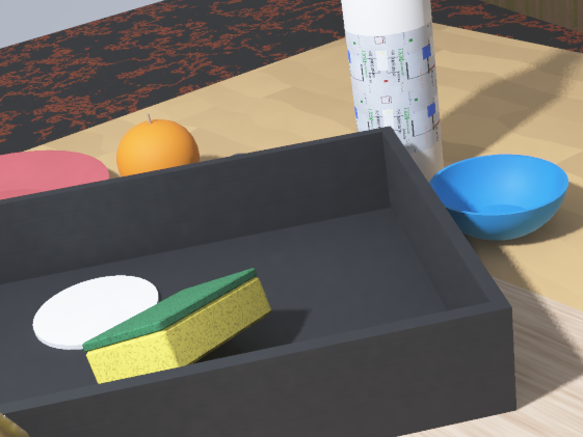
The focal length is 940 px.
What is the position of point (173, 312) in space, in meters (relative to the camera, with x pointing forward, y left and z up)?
(0.567, 0.071, -0.057)

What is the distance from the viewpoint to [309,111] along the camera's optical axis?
1.074 metres

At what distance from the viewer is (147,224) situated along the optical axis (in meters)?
0.794

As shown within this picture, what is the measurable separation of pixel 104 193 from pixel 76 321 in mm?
115

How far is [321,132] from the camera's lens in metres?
1.012

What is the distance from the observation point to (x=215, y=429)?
0.536 m

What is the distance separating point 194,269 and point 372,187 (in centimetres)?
16.8

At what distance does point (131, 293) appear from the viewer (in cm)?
74.5

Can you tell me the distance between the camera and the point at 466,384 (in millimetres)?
547

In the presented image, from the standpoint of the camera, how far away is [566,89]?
1018mm

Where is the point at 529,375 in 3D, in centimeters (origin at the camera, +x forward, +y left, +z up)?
(58.9, -15.1, -10.0)

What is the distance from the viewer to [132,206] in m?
0.784

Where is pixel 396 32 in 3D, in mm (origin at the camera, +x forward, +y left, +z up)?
(780, -88, 155)

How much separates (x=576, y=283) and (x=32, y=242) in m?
0.438

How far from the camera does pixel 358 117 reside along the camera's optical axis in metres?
0.842

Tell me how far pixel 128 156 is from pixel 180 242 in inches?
4.77
